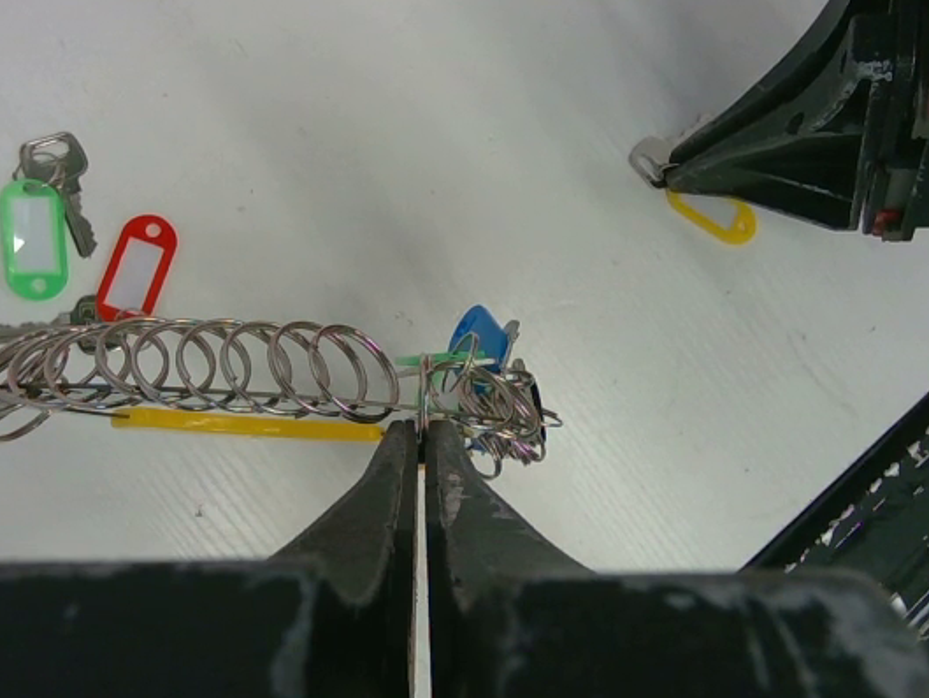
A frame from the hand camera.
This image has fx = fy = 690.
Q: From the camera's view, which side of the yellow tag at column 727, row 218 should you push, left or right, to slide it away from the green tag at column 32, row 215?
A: left
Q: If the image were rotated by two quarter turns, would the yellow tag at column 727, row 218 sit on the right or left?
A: left
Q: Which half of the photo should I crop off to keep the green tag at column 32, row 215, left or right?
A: right
